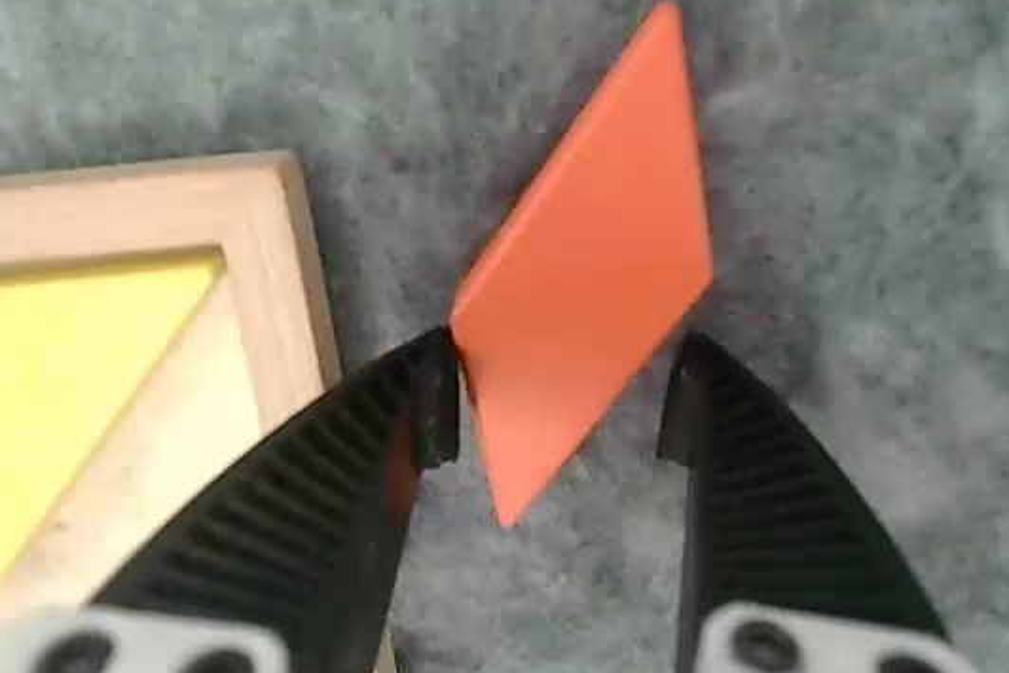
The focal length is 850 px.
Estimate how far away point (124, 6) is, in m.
0.109
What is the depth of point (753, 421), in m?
0.102
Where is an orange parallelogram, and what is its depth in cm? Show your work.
Position in the image: (598, 254)
Edge pixels: (512, 211), (676, 325)
Apparent size = √((676 - 512)² + (325 - 211)²) = 200 px
True size ≈ 2.5 cm
Distance = focal length · true size / apparent size = 850 · 2.5 / 200 = 10.6 cm
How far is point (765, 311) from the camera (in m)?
0.117
